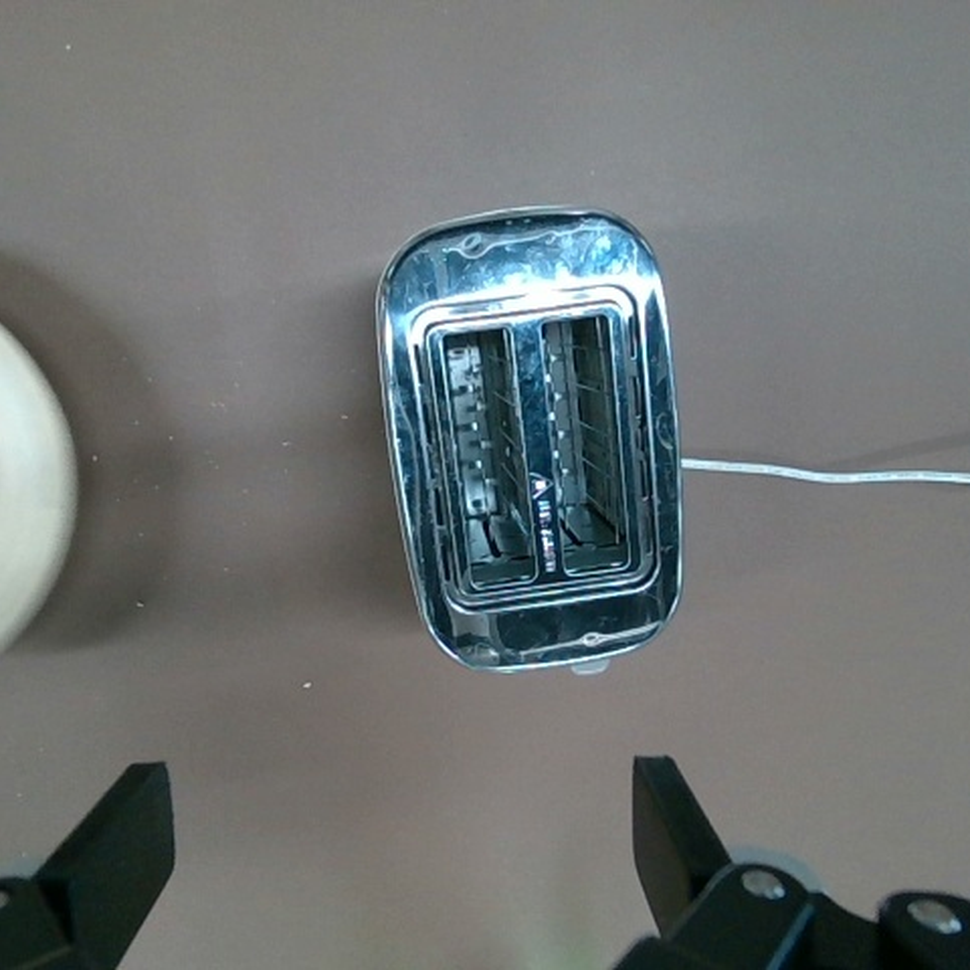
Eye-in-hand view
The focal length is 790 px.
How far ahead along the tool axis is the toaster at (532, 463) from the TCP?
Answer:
26.8cm.
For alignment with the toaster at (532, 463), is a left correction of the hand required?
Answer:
No.
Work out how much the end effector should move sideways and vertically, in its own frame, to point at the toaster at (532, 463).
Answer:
5.5cm to the right, then 4.2cm up.
